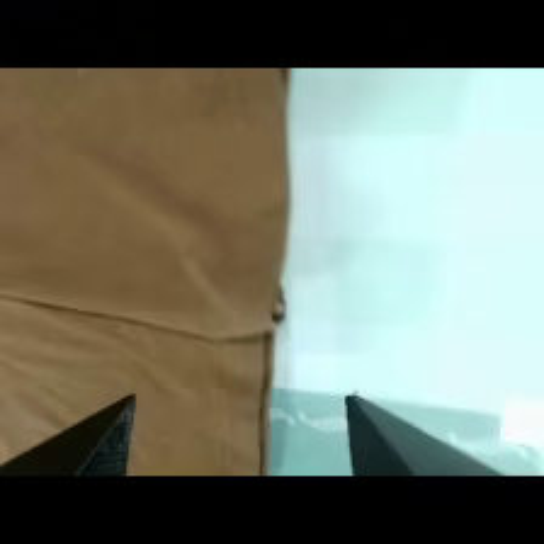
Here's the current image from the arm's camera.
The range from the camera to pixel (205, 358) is 29.8 cm.
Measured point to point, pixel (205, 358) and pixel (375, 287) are 10.0 cm apart.
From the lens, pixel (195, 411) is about 32.1 cm away.
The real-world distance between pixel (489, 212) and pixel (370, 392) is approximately 10.5 cm.
